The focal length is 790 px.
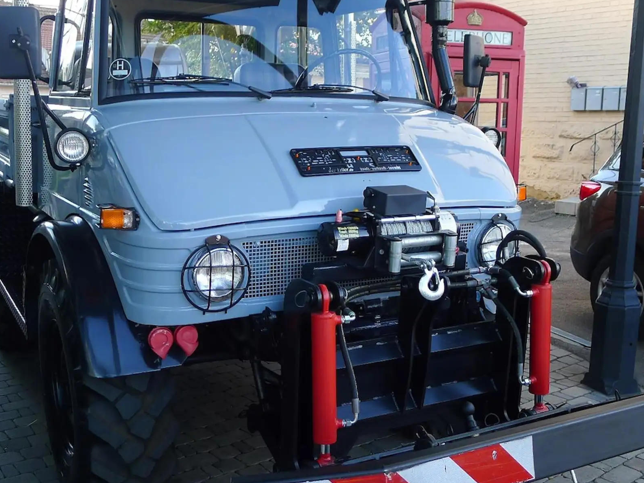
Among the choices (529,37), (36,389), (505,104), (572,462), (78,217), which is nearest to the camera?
(572,462)

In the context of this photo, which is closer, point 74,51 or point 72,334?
point 72,334

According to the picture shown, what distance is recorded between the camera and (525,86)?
14634mm

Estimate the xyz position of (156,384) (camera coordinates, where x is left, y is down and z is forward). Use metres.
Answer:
(0.71, 0.61, 3.36)

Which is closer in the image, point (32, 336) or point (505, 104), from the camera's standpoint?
point (32, 336)

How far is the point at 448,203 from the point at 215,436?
2164mm

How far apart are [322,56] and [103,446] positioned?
226 centimetres

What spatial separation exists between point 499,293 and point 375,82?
58.9 inches

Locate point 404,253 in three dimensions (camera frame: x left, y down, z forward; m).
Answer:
(-0.33, 0.05, 3.17)

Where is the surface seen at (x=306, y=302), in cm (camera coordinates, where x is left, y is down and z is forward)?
(6, 23, 294)

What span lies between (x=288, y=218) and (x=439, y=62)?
1.96m

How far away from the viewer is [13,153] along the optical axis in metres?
4.95

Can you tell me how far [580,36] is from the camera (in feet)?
44.6

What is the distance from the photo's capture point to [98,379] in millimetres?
3269

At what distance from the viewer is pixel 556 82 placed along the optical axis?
14.0 m

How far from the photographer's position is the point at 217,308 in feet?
10.3

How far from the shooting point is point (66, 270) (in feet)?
10.9

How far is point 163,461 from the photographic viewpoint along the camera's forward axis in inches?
135

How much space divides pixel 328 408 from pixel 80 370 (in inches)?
42.7

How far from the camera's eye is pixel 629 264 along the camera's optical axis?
536 centimetres

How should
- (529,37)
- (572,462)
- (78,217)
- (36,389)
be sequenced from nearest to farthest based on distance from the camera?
1. (572,462)
2. (78,217)
3. (36,389)
4. (529,37)

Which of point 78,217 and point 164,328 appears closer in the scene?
point 164,328

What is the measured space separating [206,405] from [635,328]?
9.62ft
